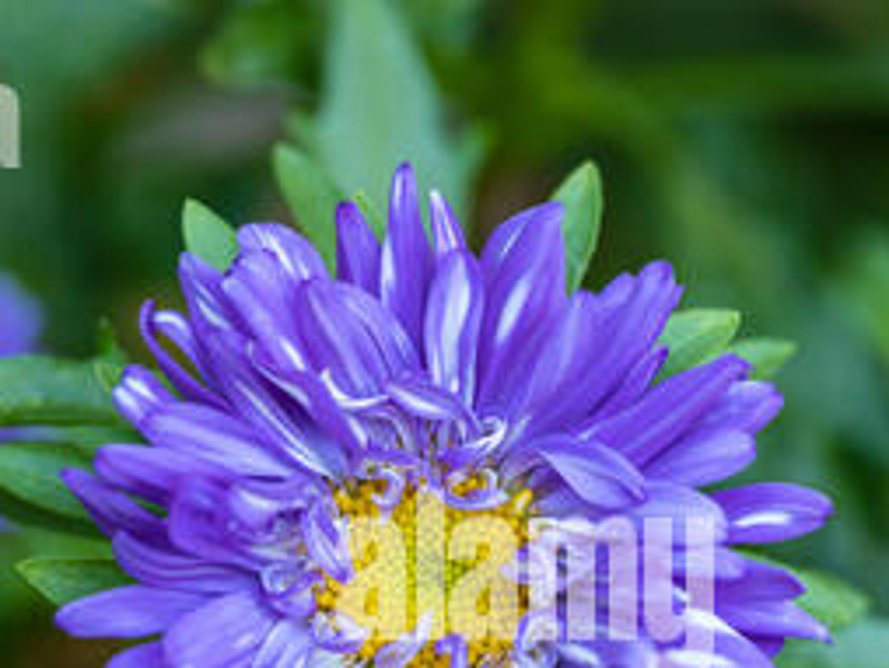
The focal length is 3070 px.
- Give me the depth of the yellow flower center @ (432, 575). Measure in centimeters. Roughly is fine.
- The yellow flower center @ (432, 575) sits about 25 cm away.
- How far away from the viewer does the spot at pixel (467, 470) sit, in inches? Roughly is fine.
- 10 in, roughly.
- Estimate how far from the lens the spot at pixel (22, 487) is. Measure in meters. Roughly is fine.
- Around 0.25 m.
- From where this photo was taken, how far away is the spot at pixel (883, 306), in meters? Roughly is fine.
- 0.38 m, roughly.
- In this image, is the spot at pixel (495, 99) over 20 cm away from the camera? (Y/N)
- Y
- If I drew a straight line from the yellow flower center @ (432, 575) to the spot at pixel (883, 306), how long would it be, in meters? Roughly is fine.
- Roughly 0.15 m in a straight line.
